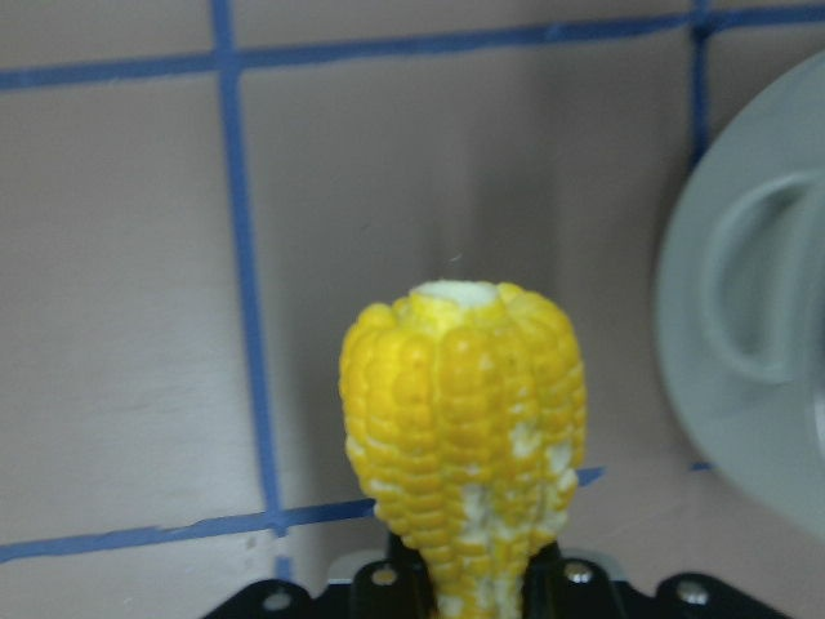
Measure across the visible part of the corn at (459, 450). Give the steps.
True span ≈ 4.8 cm
Opposite edges: (347, 450), (583, 450)
Span in the image = 583 - 347 = 236 px
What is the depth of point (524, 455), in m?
0.112
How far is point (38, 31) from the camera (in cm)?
29.1
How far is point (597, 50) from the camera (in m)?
0.313
